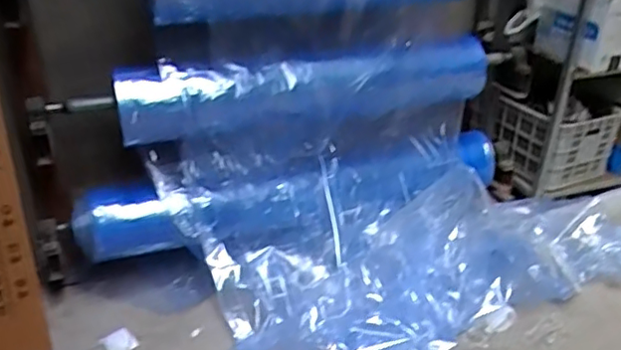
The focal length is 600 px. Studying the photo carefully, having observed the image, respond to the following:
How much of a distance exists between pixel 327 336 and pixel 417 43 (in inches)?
36.84

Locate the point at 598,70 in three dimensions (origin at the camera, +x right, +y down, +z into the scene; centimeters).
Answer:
(104.2, -38.0, 217.7)

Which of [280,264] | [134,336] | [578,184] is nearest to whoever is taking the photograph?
[134,336]

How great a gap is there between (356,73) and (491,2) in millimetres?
934

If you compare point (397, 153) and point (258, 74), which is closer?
point (258, 74)

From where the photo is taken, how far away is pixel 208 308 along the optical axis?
1.931m

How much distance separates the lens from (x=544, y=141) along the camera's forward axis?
2.342 metres

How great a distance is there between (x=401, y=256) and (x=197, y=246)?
0.675 meters

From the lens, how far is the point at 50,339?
174.8cm

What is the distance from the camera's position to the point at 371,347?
1.624 meters

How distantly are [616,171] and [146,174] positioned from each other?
1937 mm

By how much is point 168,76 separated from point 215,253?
572 millimetres

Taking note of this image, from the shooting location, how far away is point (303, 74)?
1903mm

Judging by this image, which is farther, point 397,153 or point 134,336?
point 397,153

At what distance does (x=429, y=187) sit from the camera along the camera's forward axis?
212.2 cm

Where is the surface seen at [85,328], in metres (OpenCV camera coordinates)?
(-0.690, 0.471, 1.843)

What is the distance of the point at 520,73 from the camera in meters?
2.228

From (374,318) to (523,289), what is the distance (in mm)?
647

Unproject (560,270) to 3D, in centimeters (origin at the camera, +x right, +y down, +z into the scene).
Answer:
(86.7, 33.3, 208.5)

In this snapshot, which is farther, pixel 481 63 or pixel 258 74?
pixel 481 63

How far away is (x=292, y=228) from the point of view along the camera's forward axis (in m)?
2.053

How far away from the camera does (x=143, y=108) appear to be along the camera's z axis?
1731 mm

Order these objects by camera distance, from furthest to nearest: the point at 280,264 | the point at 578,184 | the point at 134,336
the point at 578,184 → the point at 280,264 → the point at 134,336
